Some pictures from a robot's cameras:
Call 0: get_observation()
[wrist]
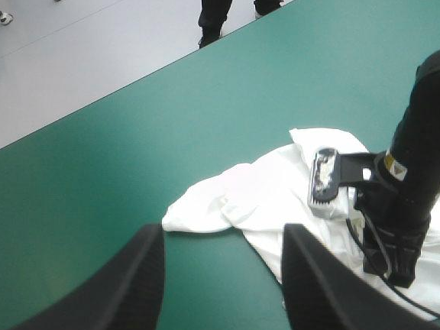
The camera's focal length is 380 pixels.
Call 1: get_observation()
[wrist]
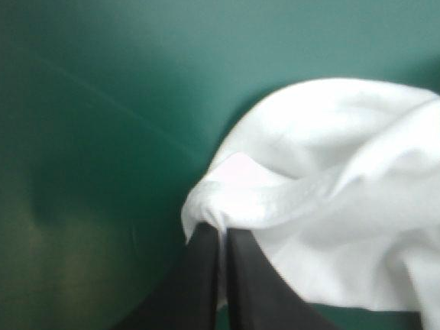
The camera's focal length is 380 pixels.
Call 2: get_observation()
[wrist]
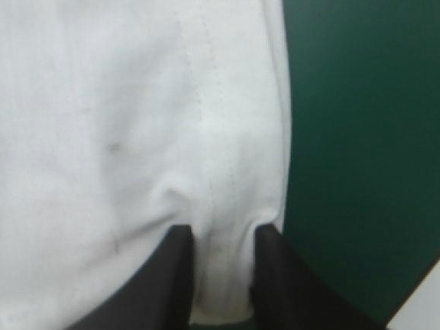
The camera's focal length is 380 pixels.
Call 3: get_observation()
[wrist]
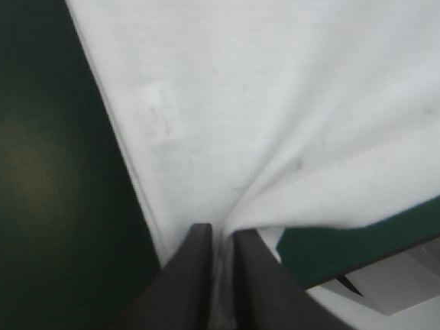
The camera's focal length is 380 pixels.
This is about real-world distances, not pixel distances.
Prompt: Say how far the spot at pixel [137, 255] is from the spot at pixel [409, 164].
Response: roughly 4.9 in

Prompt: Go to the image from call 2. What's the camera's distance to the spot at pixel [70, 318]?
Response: Roughly 4.7 in from the viewpoint.

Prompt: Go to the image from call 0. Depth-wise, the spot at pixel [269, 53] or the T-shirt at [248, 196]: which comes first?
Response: The T-shirt at [248, 196] is nearer.

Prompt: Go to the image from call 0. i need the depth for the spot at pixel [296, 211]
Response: I'd estimate 20.3 in.

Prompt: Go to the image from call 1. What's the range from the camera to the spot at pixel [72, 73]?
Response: About 4.9 in.

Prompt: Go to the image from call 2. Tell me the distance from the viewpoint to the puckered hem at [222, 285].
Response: Around 4.6 in.

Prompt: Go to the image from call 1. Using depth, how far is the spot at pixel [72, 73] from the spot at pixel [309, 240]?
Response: Best guess: 3.9 in.

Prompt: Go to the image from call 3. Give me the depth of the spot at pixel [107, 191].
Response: 6.3 in, roughly.

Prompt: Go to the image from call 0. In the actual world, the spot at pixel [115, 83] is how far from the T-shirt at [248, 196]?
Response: My estimate is 65.4 in.

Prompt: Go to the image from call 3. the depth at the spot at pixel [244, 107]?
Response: Around 6.1 in.

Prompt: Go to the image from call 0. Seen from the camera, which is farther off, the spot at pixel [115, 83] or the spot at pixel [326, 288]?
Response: The spot at pixel [115, 83] is further away.

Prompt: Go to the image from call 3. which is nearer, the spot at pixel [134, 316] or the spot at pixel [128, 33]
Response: The spot at pixel [134, 316] is nearer.

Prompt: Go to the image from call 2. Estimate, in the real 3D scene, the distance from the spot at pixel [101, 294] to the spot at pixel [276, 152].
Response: Around 2.7 in, point to point.

